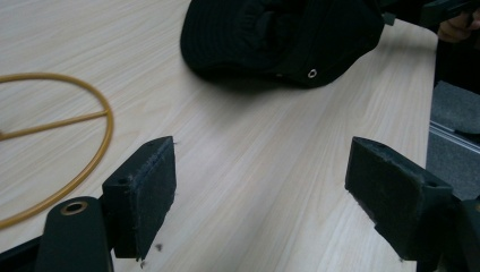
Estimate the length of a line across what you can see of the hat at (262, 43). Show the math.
True size: about 22.6 cm
Edge pixels: (180, 43), (377, 43)
Apparent size = 377 - 180 = 197 px
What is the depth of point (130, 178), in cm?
6.7
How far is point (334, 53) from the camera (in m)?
0.247
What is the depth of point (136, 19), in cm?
33.4
